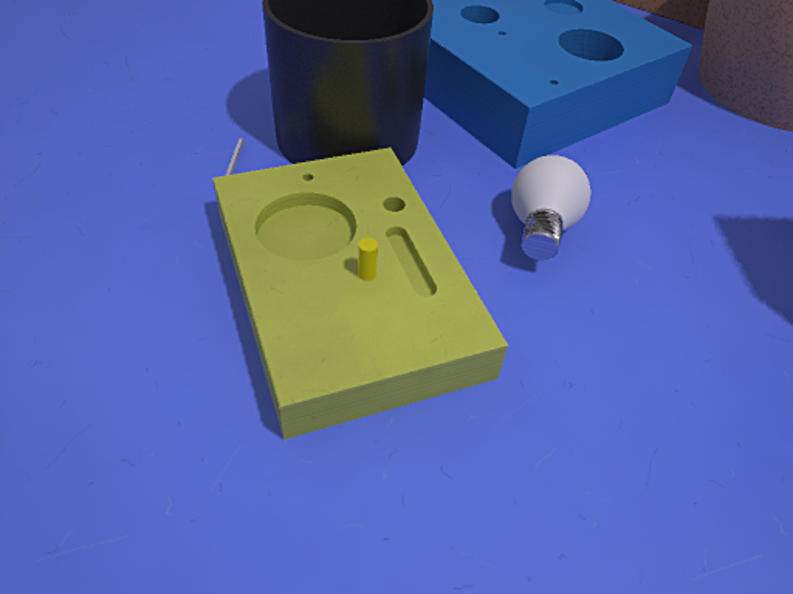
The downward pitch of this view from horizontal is 48°.
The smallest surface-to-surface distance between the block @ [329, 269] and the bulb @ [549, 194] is 3.4 cm.
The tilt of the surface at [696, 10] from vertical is 0°.
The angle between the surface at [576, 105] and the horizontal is 90°.
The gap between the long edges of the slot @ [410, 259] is 0.9 cm.
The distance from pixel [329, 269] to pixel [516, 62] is 17.4 cm.
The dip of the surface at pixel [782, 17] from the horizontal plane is 84°.
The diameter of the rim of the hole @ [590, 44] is 3.8 cm.
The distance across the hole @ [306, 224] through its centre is 4.4 cm.
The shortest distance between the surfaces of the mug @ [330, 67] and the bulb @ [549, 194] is 6.1 cm.
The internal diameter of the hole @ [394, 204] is 1.0 cm.
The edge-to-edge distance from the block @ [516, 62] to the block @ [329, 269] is 6.6 cm.
